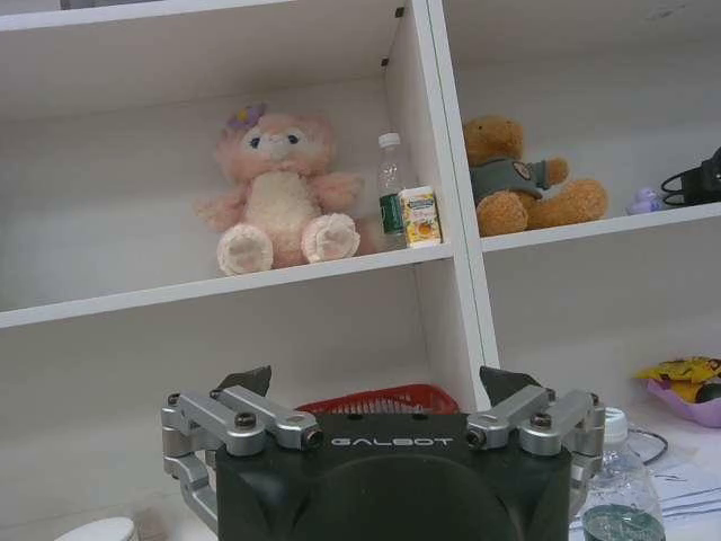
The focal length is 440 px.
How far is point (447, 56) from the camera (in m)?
0.562
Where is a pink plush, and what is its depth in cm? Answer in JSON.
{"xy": [282, 219], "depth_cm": 62.6}
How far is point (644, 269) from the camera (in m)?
0.827
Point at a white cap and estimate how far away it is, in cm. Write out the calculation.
Pixel: (616, 425)
Edges: (615, 408), (615, 443)
Apparent size = 443 - 408 = 35 px
Physical size ≈ 2.8 cm
Depth = focal length * physical size / apparent size = 440 * 2.8 / 35 = 35.2 cm
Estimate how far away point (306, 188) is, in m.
0.666
